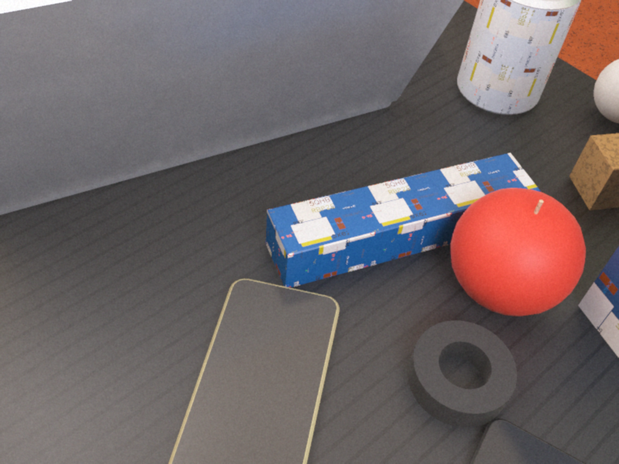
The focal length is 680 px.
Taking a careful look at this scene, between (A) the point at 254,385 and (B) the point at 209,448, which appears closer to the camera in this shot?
(B) the point at 209,448

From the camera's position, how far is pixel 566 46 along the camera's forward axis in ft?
7.42

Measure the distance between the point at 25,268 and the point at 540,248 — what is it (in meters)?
0.33

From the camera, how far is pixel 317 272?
454 millimetres

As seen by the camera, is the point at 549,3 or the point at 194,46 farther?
the point at 549,3

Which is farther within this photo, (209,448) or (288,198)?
(288,198)

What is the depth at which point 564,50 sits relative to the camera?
2.25 m

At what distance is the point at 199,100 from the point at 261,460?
0.23m

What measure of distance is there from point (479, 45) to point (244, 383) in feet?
1.11

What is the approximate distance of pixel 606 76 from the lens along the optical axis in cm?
56.8

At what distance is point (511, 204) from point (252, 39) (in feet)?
0.61

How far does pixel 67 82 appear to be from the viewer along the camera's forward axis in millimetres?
364

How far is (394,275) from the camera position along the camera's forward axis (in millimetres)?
470

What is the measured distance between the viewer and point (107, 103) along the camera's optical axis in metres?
0.40

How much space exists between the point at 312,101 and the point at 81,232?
193 mm

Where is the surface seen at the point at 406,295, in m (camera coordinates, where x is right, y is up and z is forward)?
(0.066, -0.043, 0.459)

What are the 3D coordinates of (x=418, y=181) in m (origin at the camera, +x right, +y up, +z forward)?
(0.077, 0.036, 0.477)

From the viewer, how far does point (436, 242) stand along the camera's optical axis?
1.580 feet

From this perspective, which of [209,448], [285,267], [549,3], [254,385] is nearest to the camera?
[209,448]

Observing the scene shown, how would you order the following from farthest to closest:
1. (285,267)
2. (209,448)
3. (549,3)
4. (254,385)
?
(549,3) > (285,267) > (254,385) > (209,448)

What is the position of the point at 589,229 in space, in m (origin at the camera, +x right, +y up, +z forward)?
(0.210, 0.002, 0.511)

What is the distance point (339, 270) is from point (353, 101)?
0.15 metres

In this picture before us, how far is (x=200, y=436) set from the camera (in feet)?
1.24
